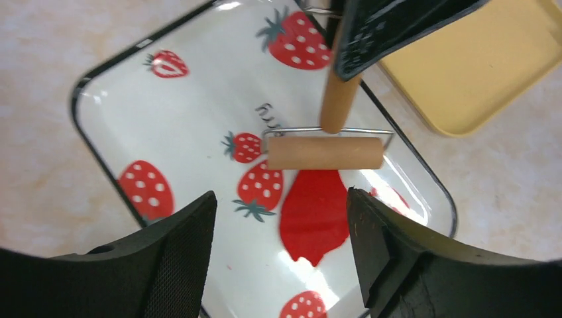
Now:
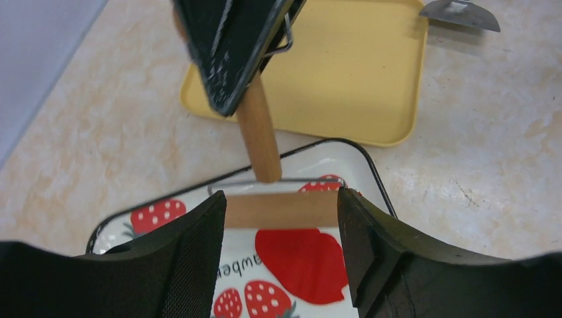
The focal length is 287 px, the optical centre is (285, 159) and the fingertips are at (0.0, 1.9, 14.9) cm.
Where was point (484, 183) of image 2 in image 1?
[517, 197]
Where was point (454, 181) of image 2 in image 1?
[495, 179]
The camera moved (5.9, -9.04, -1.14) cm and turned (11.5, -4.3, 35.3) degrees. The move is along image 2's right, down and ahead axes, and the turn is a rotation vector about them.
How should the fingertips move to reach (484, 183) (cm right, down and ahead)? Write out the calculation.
Same point in image 1: (517, 197)
Lens distortion: small
Corrected for the turn = (517, 197) rotated by (-11.5, 4.3, -35.3) degrees = (548, 98)
Parallax in y = 98 − 183 = -85 px
Pixels from centre = 98 − 159 = -61 px
Depth = (focal length × move down − pixels from centre × move ahead) ÷ parallax = (287 × (-9.04) − (-61) × (-1.14)) ÷ (-85) = (-2594.48 − 69.54) ÷ (-85) = -2664.02 ÷ (-85) = 31.3 cm
Right of the camera ≈ 22.0 cm
Down from the camera ≈ 2.7 cm
From the fingertips = (right, down, depth) − fingertips = (22.0, 2.7, 31.3) − (0.0, 1.9, 14.9) = (22.0, 0.8, 16.4) cm
Between the fingers? no
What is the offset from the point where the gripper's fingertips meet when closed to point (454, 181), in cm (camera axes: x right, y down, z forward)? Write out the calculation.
Same point in image 1: (495, 179)
Lens distortion: small
Corrected for the turn = (495, 179) rotated by (-11.5, 4.3, -35.3) degrees = (515, 98)
Parallax in y = 98 − 181 = -83 px
Pixels from centre = 98 − 159 = -61 px
Depth = (focal length × move down − pixels from centre × move ahead) ÷ parallax = (287 × (-9.04) − (-61) × (-1.14)) ÷ (-83) = (-2594.48 − 69.54) ÷ (-83) = -2664.02 ÷ (-83) = 32.1 cm
Right of the camera ≈ 19.1 cm
Down from the camera ≈ 2.6 cm
From the fingertips = (right, down, depth) − fingertips = (19.1, 2.6, 32.1) − (0.0, 1.9, 14.9) = (19.1, 0.7, 17.2) cm
Between the fingers? no
